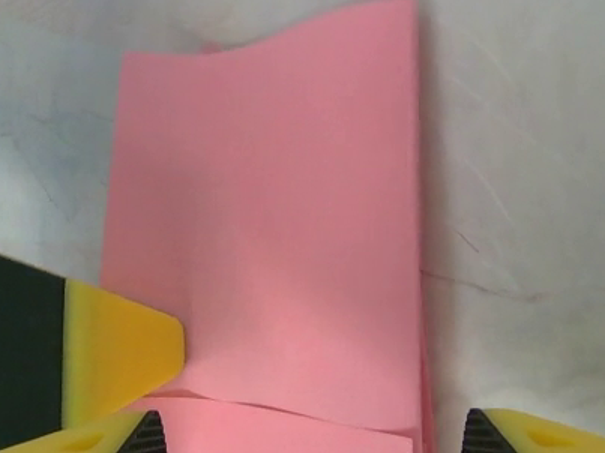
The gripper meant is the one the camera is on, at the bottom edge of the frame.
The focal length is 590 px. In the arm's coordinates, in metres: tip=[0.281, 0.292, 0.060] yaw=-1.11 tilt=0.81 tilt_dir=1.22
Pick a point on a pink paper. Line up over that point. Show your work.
Pink paper: pixel (261, 204)
Going straight down, the gripper lands at: (444, 387)
Error right in the image ≈ -0.047 m
Error up in the image ≈ 0.045 m
Image right, in the arm's axes = (cos(yaw), sin(yaw)) = (cos(-1.11), sin(-1.11)) = (0.445, -0.896)
Image up, in the arm's axes = (-sin(yaw), cos(yaw)) = (0.896, 0.445)
Move = error right × image right + error up × image up = -0.047 × (0.445, -0.896) + 0.045 × (0.896, 0.445) = (0.019, 0.062) m
New position = tip + move = (0.281, 0.292) + (0.019, 0.062) = (0.300, 0.354) m
Length of the move = √(0.019² + 0.062²) = 0.065 m
Already lined up (within 0.02 m)? 0.065 ≥ 0.02, so no
